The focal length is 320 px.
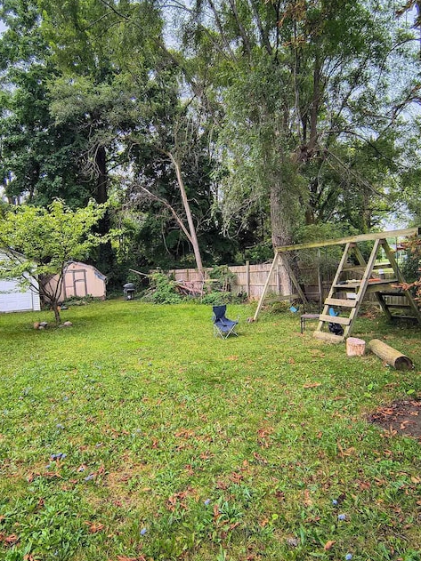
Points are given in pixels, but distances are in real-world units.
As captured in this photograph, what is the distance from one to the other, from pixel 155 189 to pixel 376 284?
556 inches

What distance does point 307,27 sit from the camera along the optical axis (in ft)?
23.9

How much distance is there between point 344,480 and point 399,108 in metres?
6.52

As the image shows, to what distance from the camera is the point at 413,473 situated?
91.7 inches

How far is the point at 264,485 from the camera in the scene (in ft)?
7.32

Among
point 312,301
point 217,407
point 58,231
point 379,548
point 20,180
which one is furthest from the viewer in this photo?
point 20,180

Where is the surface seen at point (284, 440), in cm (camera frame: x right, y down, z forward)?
(62, 138, 279)

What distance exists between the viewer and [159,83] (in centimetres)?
1482

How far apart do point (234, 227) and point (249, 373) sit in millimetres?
12559

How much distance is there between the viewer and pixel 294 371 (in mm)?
4529

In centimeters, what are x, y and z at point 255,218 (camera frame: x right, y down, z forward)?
(212, -305, 1601)

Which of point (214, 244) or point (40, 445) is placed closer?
point (40, 445)

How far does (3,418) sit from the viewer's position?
132 inches

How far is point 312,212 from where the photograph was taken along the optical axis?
41.7 feet

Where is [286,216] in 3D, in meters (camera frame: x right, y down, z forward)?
(2.00, -1.72, 8.82)

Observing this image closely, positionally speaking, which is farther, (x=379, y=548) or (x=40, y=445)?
(x=40, y=445)

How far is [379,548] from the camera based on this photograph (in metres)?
1.73

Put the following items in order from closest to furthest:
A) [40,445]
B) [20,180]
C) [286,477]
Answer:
[286,477], [40,445], [20,180]

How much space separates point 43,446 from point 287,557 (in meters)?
2.22

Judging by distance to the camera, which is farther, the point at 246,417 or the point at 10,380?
the point at 10,380

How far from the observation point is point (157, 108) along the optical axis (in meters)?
15.3

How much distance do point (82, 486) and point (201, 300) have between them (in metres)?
11.2

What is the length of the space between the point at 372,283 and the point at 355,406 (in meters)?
3.23
